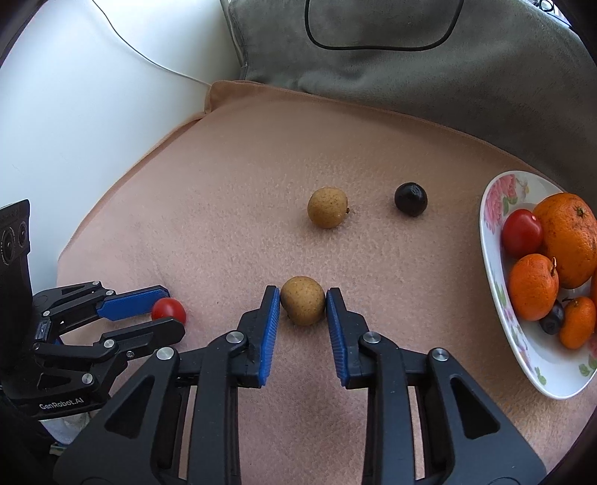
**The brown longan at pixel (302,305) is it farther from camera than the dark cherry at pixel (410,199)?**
nope

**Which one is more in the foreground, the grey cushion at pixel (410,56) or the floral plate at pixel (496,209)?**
the floral plate

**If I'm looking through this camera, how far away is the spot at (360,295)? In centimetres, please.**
approximately 12.8 cm

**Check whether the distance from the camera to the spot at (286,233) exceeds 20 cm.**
nope

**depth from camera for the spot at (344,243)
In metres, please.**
approximately 0.151 m

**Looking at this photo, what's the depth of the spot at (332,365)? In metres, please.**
approximately 0.107 m

